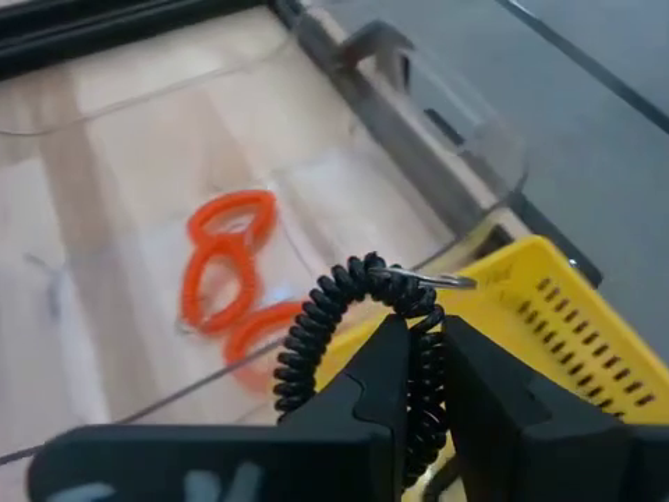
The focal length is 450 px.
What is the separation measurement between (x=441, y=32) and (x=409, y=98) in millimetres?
1456

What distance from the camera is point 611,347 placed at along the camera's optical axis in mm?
199

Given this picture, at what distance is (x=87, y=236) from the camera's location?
0.308 meters

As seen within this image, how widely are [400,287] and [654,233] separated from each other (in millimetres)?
1286

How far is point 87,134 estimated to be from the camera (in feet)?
1.174

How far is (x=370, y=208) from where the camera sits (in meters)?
0.305

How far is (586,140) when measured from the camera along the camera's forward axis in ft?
4.217

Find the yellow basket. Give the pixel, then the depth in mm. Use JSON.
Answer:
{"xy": [588, 335], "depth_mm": 209}

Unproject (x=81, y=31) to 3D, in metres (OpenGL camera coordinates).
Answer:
(-0.212, 0.185, -0.403)

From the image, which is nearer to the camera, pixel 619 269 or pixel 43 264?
pixel 43 264

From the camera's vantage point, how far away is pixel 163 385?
252 mm

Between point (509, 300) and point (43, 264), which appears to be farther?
point (43, 264)

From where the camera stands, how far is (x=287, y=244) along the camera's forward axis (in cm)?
29.4

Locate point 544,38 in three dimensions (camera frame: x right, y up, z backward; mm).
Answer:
(754, 765, -1559)

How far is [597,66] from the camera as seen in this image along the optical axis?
4.822 feet

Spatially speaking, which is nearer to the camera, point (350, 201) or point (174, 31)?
point (350, 201)

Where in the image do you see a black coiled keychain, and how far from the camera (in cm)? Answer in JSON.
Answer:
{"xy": [317, 328], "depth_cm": 11.5}

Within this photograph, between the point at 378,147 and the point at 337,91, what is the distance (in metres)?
0.068

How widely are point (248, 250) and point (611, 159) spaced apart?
1.310 m
